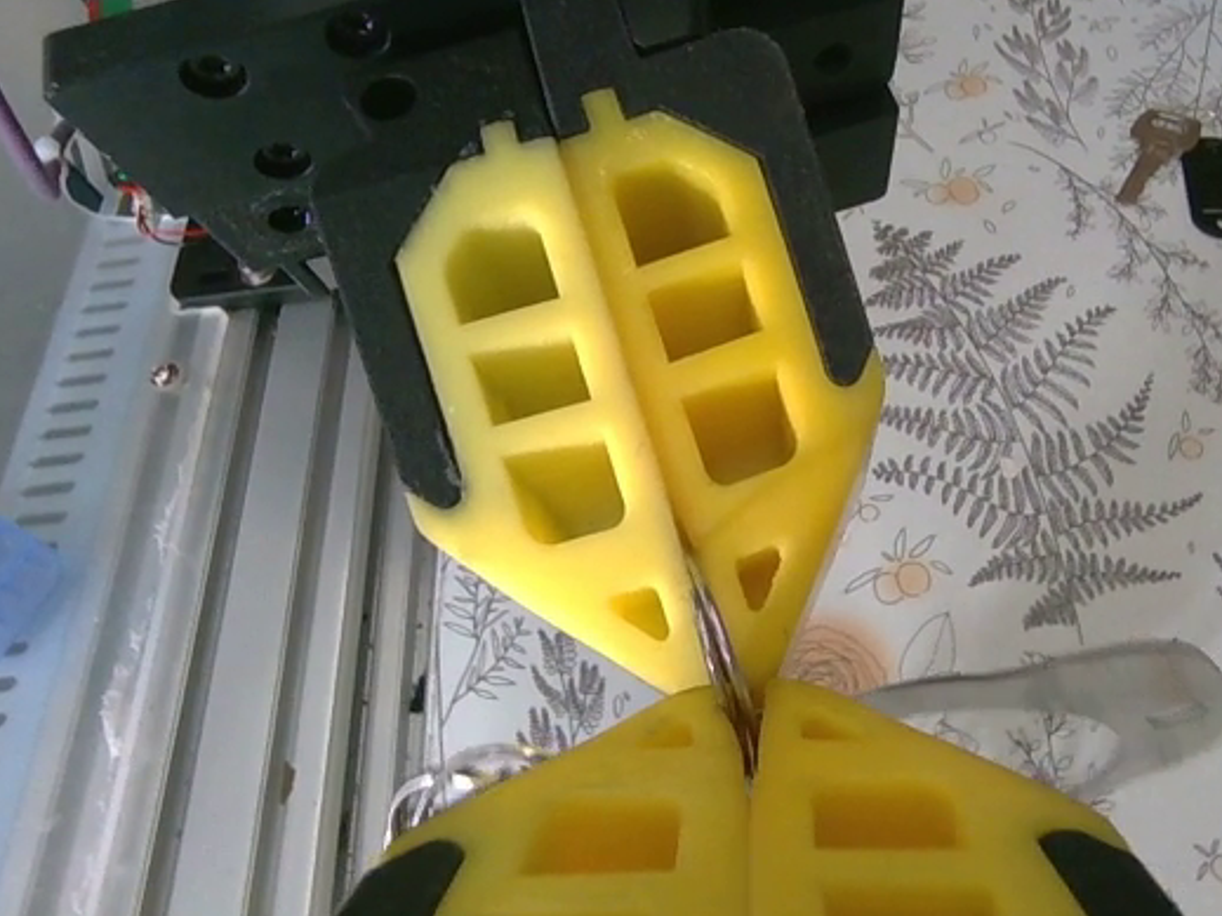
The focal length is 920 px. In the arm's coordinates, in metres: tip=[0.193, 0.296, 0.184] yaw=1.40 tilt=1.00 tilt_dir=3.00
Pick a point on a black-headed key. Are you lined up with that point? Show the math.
Black-headed key: pixel (1190, 177)
Where the gripper would land, going straight down: (773, 867)
Offset right in the picture ≈ 0.165 m
Offset up in the picture ≈ 0.226 m
Picture right, in the arm's axes = (cos(yaw), sin(yaw)) = (cos(1.40), sin(1.40)) = (0.170, 0.985)
Picture up, in the arm's axes = (-sin(yaw), cos(yaw)) = (-0.985, 0.170)
Move = offset right × picture right + offset up × picture up = 0.165 × (0.170, 0.985) + 0.226 × (-0.985, 0.170) = (-0.195, 0.201) m
Target = tip + move = (0.193, 0.296) + (-0.195, 0.201) = (-0.002, 0.497) m
Distance to move = √((-0.195)² + 0.201²) = 0.280 m
Lined up (within 0.02 m)? 0.280 ≥ 0.02, so no
